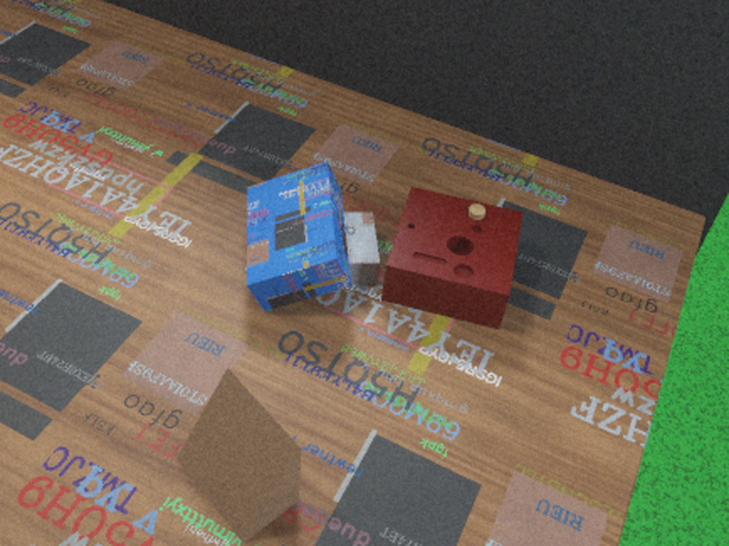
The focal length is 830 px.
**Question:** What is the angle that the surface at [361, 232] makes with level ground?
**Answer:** 0 deg

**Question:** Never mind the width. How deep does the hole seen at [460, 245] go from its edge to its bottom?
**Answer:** 2.0 cm

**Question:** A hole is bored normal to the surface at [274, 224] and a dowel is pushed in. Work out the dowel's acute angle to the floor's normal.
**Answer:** 23 deg

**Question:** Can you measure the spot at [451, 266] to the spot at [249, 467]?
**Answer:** 27.7 cm

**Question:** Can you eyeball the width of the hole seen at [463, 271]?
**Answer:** 1.9 cm

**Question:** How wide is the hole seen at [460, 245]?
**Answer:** 2.7 cm

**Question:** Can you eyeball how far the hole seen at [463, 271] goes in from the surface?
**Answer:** 0.5 cm

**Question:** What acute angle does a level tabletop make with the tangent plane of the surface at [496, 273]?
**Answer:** 0 deg

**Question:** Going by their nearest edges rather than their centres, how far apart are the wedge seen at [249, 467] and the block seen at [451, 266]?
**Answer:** 19.8 cm

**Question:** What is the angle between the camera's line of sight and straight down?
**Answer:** 42 deg

